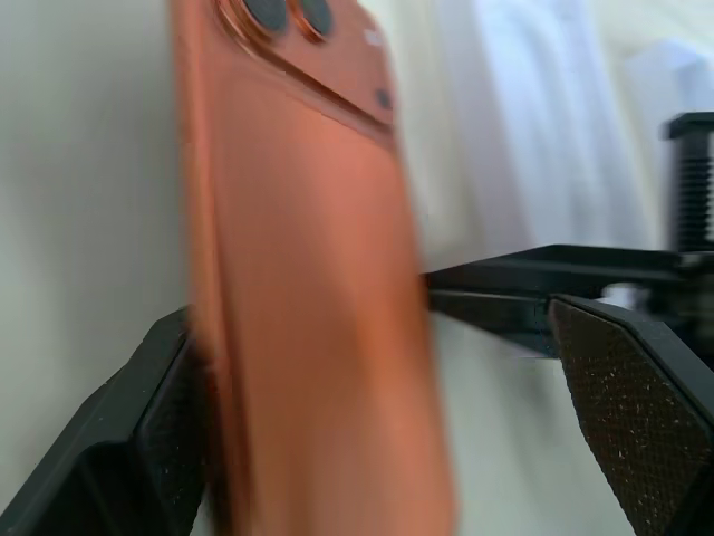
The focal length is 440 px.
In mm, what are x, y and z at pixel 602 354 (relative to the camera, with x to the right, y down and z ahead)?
(44, 15, 78)

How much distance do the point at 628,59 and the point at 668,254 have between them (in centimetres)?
23.9

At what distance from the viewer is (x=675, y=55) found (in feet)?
1.013

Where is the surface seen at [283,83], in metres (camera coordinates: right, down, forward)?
(-0.018, -0.044, 0.104)

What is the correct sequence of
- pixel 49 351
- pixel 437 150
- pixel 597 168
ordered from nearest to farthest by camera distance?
pixel 49 351 < pixel 437 150 < pixel 597 168

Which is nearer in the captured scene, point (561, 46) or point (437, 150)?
point (437, 150)

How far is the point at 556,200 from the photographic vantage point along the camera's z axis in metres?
0.206

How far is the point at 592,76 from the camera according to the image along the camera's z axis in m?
0.254

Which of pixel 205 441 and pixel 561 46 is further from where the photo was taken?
pixel 561 46

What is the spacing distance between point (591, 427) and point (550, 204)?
141 mm

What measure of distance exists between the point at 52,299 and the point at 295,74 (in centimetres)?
7.4

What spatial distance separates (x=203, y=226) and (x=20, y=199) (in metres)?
0.044

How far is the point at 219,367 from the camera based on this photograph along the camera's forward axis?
2.89 inches

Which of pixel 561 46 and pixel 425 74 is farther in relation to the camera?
pixel 561 46

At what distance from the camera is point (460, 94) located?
0.594 feet

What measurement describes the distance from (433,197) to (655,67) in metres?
0.248

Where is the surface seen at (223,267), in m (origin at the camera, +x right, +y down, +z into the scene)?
(-0.023, 0.000, 0.076)

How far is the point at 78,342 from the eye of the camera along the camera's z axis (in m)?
0.086

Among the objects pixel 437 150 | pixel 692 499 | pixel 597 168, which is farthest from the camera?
pixel 597 168

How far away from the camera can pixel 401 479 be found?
11.0cm

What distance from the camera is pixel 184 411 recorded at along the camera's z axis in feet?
0.226

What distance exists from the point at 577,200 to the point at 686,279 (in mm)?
112

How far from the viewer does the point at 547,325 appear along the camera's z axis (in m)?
0.124
